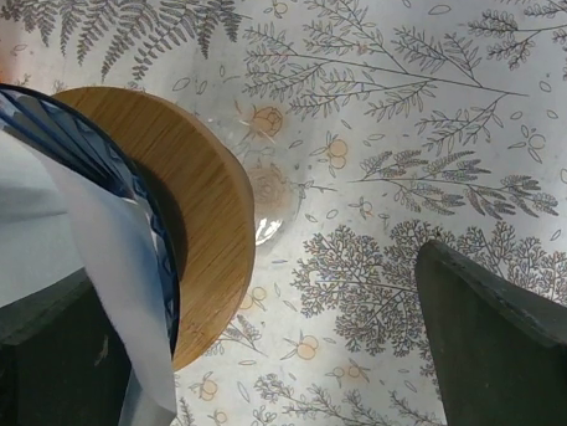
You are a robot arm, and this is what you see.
- In this image, is the point at (324,226) over 53 centimetres away from the camera?
= no
- In this image, is the point at (235,42) over 18 centimetres away from the camera?
= yes
- In this image, is the point at (242,405) over 76 centimetres away from the camera?
= no
- In this image, is the point at (365,347) over 15 centimetres away from the camera?
= yes
